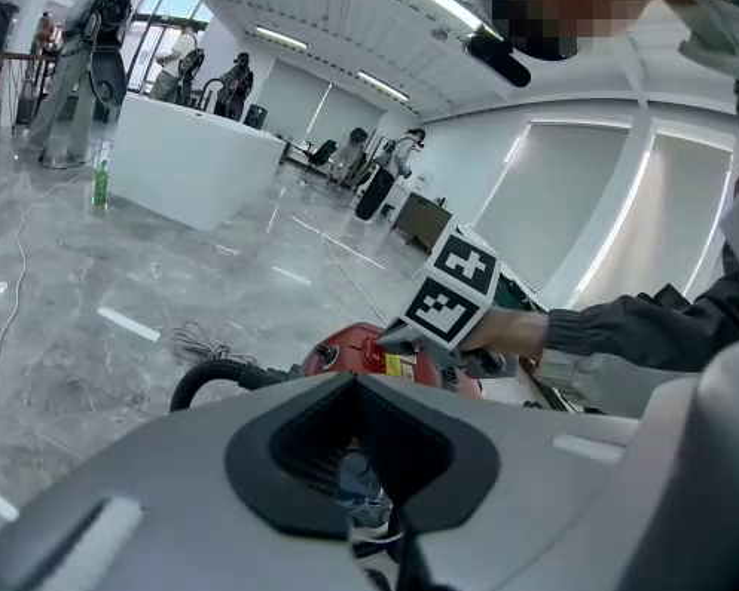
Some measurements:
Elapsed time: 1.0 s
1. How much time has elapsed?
1.0 seconds have elapsed.
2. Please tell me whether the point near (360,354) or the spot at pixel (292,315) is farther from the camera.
spot at pixel (292,315)
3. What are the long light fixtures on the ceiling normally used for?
They are used to light up the room.
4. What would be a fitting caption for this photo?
People working in a bright, white-walled room
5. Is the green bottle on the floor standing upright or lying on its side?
Upright
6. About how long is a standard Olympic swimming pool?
50 metres
